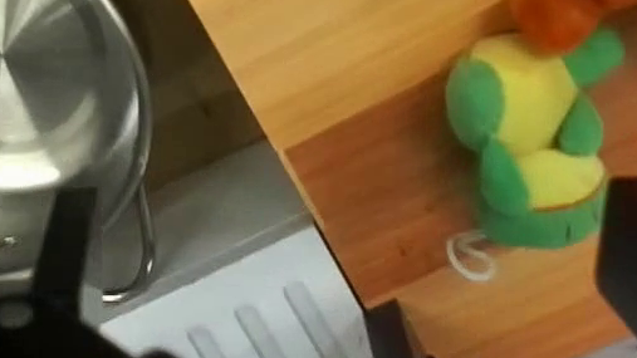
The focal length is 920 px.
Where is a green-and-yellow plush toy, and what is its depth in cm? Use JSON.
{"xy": [524, 117], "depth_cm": 25.6}
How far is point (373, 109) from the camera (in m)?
0.284
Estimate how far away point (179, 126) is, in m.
0.385
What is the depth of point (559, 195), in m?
0.259
